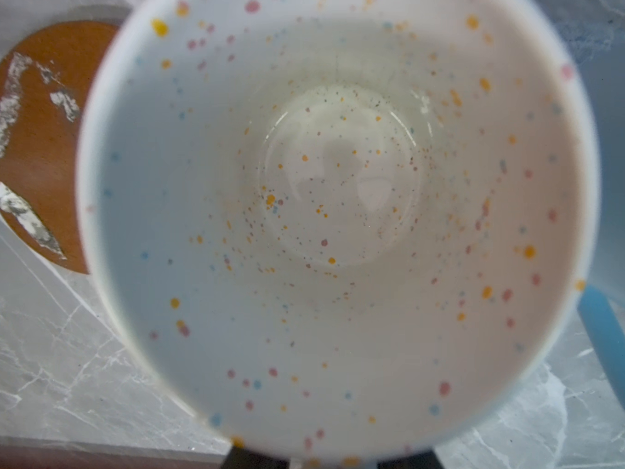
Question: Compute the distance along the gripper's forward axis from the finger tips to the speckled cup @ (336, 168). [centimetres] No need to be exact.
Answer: 7

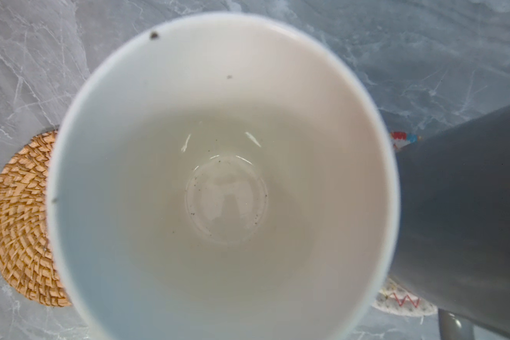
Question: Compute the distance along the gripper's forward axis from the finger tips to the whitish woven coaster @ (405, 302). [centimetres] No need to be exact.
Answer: 4

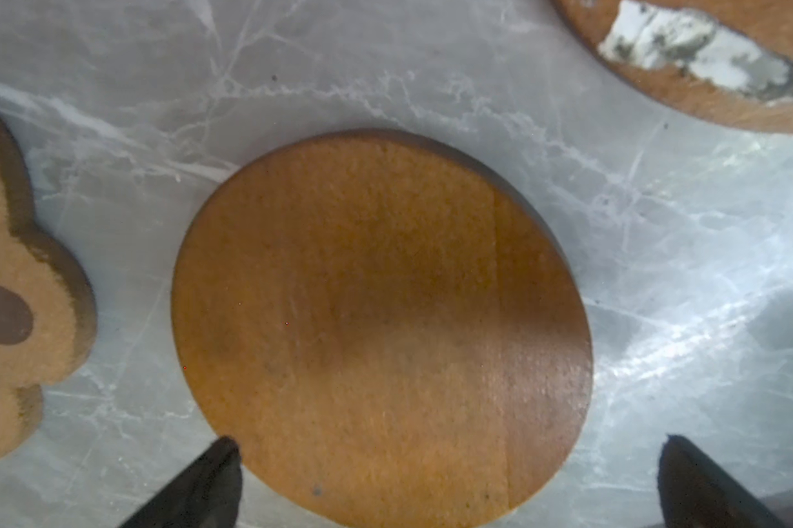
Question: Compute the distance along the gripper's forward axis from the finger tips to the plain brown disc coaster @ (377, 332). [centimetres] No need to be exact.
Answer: 2

